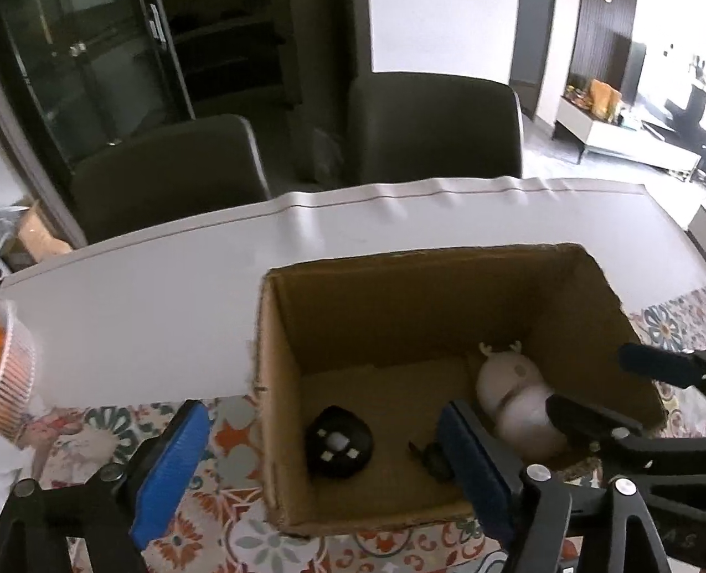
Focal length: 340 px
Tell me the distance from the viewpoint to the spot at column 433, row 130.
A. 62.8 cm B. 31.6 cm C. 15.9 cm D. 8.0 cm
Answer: A
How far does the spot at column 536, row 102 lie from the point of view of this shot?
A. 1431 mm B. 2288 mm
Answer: B
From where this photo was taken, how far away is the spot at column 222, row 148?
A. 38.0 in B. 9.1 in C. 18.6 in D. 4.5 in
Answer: C
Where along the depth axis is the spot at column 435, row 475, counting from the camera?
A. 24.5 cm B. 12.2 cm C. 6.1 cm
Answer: A
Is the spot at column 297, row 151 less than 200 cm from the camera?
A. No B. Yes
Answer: B
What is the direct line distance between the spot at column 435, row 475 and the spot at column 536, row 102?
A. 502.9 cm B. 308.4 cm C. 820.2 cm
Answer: B
